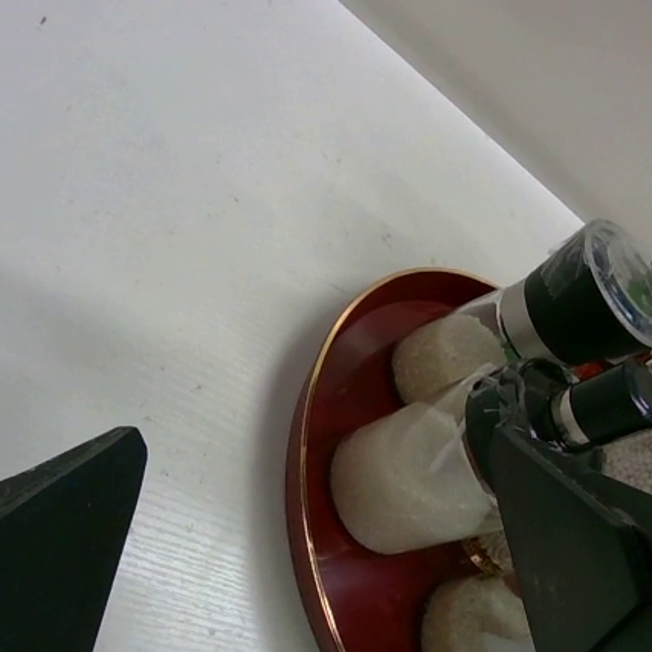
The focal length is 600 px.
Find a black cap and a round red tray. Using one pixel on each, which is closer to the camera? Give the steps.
Black cap: pixel (617, 403), depth ≈ 19.5 cm
Round red tray: pixel (364, 596), depth ≈ 27.5 cm
Compare the depths: 19.5 < 27.5
Closer to the camera: black cap
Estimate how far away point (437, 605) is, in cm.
28.7
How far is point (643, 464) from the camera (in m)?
0.263
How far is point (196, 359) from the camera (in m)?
0.270
